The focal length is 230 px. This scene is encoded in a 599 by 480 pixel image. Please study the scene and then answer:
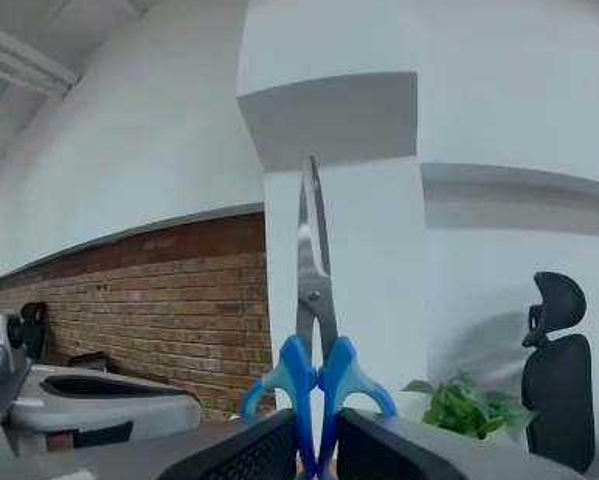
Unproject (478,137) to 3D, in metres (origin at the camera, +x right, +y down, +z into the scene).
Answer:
(0.482, -0.310, 0.548)

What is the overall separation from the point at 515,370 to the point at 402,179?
74.4 centimetres

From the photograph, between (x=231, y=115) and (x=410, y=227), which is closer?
(x=410, y=227)

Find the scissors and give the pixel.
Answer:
[312,322]

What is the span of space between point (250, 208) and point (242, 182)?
0.088 meters

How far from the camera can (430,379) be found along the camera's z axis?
23.91 inches

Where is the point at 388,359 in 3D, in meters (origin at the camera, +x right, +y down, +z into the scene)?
(0.219, 0.287, 0.496)

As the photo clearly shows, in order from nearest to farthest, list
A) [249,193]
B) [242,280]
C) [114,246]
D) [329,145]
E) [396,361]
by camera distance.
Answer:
[396,361], [329,145], [249,193], [242,280], [114,246]

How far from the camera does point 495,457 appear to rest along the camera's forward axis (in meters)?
0.034

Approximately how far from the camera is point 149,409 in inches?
3.51

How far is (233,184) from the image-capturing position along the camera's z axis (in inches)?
29.94

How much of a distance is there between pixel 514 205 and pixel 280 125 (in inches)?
30.33

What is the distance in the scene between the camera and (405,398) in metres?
0.463

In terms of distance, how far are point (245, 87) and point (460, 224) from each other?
0.718 metres

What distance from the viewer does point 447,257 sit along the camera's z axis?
2.181ft

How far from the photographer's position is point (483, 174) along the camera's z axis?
0.594m

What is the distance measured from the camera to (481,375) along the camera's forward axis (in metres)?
0.558

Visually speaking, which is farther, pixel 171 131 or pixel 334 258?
pixel 171 131
